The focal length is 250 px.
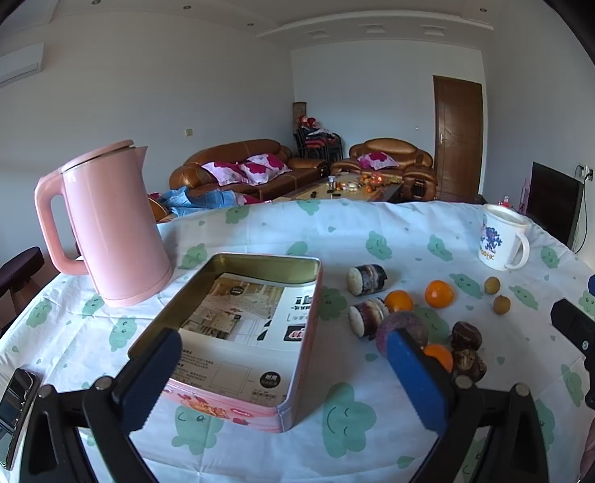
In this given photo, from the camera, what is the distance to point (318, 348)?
0.234 meters

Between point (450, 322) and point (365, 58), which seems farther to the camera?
point (365, 58)

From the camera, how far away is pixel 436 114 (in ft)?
10.734

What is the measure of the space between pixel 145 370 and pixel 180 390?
0.115 meters

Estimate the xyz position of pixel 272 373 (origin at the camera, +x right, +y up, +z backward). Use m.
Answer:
(-0.022, -0.122, -0.204)

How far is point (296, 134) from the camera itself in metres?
4.096

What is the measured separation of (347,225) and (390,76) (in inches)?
171.29

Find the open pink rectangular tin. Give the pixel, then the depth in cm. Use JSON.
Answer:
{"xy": [226, 408], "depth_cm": 14.2}

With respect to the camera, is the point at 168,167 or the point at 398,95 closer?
the point at 168,167

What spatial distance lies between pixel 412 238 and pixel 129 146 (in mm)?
492

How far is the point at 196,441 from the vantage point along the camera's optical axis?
0.443 ft

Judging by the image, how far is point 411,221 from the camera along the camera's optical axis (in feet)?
1.424

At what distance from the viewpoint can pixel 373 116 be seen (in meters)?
3.780

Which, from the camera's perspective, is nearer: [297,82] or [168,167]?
[168,167]

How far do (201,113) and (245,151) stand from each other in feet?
2.580

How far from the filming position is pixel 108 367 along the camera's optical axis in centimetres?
19.0

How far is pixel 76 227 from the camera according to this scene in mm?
241

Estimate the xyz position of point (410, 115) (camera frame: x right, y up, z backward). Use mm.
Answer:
(1942, 2180, -3482)
